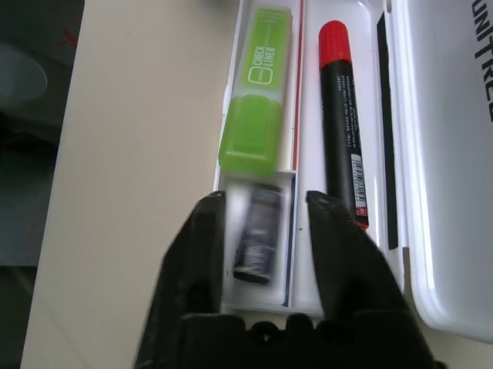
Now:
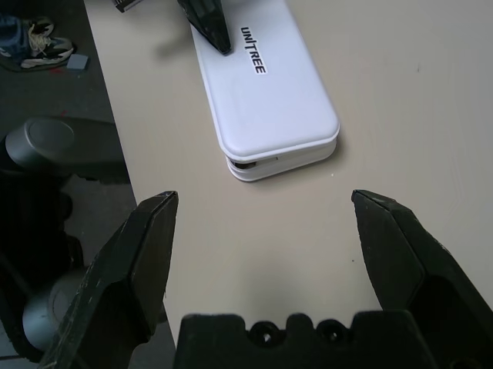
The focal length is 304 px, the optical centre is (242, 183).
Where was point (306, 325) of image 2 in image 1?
on the gripper
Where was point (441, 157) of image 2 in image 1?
out of view
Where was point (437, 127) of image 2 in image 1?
out of view
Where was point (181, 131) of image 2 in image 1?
[155, 174]
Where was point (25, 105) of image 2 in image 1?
[40, 11]
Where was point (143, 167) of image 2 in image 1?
[75, 210]
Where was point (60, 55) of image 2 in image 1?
out of view
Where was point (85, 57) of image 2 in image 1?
out of view
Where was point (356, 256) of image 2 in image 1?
out of view
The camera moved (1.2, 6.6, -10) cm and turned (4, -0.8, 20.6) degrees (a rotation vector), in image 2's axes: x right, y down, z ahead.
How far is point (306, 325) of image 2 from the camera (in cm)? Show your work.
Match in image 1: it moves with the camera, so can't triangulate
Estimated depth ≈ 6.1 cm
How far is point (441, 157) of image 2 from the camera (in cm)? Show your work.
Match in image 1: out of view, so can't triangulate
Estimated depth ≈ 22.1 cm
